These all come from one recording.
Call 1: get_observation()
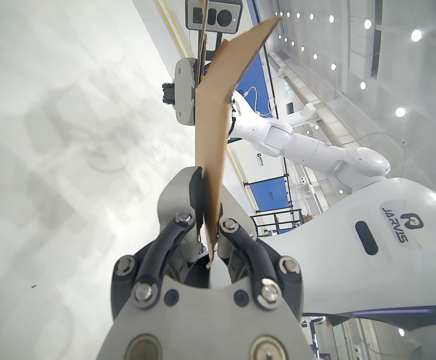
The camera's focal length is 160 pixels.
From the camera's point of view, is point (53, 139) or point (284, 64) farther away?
The more distant is point (284, 64).
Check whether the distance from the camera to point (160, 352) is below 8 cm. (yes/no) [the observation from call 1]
Yes
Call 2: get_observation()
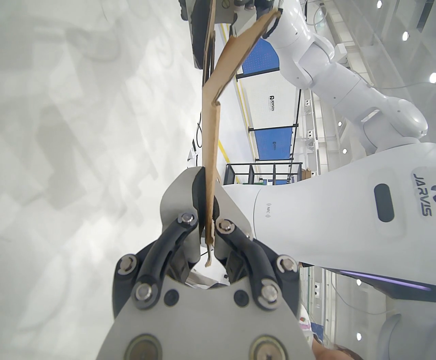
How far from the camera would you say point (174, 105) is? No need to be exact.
Point (174, 105) sits about 37 cm away.
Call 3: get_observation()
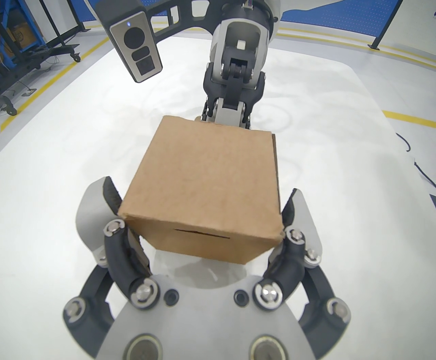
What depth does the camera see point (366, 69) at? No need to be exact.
It's about 162 cm away.
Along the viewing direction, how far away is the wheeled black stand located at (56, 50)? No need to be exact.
Looks like 162 cm.
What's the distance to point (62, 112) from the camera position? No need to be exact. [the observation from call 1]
I'd say 21 cm.
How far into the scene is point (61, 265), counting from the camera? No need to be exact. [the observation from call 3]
Its depth is about 13 cm.
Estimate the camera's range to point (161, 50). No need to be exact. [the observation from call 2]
Looks like 31 cm.
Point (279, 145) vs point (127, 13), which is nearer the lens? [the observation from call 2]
Point (127, 13).
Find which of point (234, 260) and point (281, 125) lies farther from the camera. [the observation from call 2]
My answer is point (281, 125).
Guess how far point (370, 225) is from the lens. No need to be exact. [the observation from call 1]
Estimated at 30 cm.
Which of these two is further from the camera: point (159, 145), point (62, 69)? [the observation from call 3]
Farther: point (62, 69)
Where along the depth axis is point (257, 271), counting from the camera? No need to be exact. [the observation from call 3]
It's roughly 14 cm from the lens.
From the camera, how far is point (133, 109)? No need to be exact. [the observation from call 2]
About 26 cm from the camera.
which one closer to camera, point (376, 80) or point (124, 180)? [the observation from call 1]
Should be point (124, 180).
